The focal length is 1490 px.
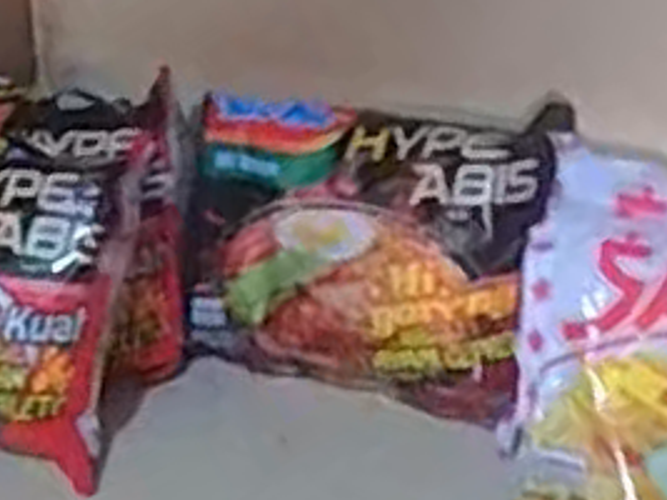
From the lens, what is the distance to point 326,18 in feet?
1.756

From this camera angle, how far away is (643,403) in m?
0.439

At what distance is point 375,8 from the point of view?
523 millimetres

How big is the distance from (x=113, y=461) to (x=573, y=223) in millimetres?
166

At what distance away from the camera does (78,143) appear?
0.517 m

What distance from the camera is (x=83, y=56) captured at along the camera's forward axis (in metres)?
0.576

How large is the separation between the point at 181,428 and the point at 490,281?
11.7 cm

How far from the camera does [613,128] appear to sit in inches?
19.69

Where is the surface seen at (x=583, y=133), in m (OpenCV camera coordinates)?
(0.080, -0.038, 0.496)

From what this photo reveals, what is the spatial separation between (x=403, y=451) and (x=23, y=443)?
12.5cm

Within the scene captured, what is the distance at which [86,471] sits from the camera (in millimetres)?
480

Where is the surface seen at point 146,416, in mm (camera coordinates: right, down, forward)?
(-65, 58, 517)

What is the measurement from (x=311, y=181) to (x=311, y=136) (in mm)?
16

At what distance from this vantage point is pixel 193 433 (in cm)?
50.5

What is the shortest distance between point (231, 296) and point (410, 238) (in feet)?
0.242

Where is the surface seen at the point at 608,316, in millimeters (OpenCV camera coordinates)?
(79, 19, 449)

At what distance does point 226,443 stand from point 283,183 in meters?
0.091

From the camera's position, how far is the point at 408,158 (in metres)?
0.496
